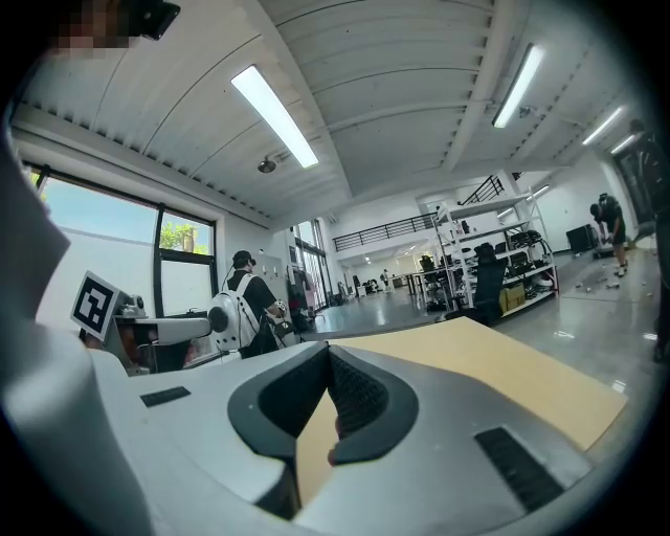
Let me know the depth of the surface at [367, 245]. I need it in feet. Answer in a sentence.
In camera coordinates, the surface at [367, 245] has a depth of 15.7 ft.
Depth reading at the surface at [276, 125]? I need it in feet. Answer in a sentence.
The range from the camera to the surface at [276, 125] is 3.3 ft.
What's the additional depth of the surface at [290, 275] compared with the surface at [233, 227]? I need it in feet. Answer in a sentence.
Along the viewing axis, the surface at [290, 275] lies beyond the surface at [233, 227] by 3.3 ft.
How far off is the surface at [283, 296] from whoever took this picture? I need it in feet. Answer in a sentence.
The photo places the surface at [283, 296] at a depth of 8.8 ft.
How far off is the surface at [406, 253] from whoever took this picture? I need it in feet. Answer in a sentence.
The camera depth at the surface at [406, 253] is 16.2 ft.
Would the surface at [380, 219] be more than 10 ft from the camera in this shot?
Yes.
